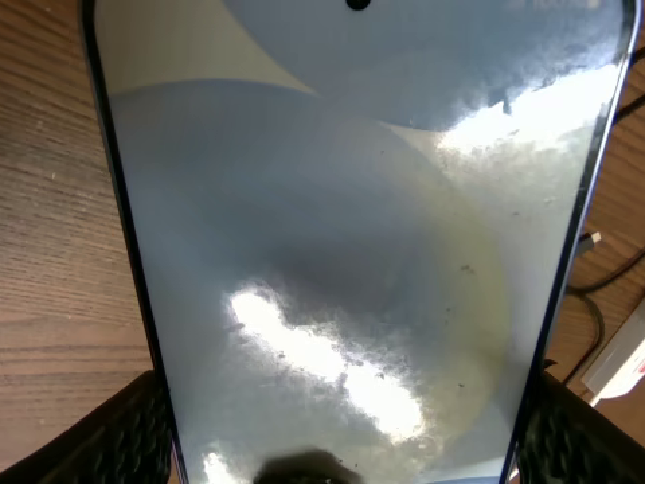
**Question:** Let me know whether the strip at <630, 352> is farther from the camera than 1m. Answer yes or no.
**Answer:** no

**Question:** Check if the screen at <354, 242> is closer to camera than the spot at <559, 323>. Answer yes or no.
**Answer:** yes

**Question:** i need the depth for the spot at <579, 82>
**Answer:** About 6.1cm from the camera.

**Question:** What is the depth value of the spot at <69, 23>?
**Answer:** I'd estimate 16.1cm.

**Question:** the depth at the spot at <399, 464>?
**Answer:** 9.5cm from the camera.

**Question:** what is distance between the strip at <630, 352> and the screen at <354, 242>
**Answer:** ~47.7cm

